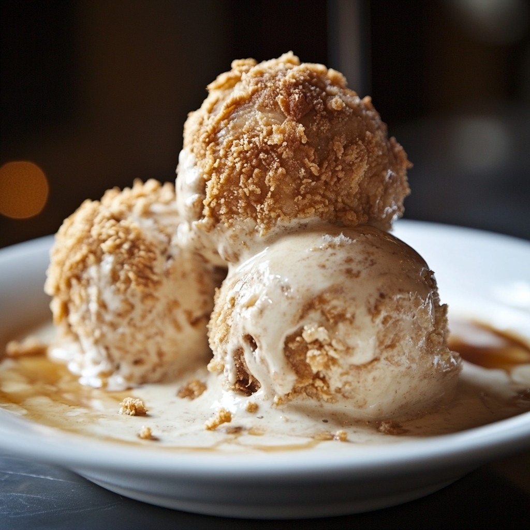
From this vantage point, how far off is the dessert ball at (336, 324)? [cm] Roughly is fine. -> 24 centimeters
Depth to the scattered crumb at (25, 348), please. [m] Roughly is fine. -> 0.31 meters
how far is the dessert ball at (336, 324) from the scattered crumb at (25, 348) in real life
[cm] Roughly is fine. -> 11 centimeters
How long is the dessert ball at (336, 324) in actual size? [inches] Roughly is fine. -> 2 inches
